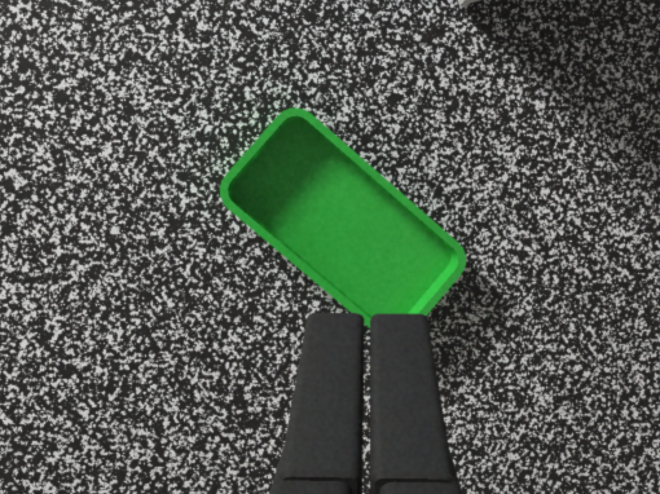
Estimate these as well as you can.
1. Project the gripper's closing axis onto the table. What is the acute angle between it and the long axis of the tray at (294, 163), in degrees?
40
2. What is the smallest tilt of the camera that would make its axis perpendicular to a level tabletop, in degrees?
6
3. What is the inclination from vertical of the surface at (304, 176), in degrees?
90
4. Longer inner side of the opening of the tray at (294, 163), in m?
0.063
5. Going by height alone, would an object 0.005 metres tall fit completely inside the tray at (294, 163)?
yes
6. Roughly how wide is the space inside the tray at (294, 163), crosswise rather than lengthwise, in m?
0.030
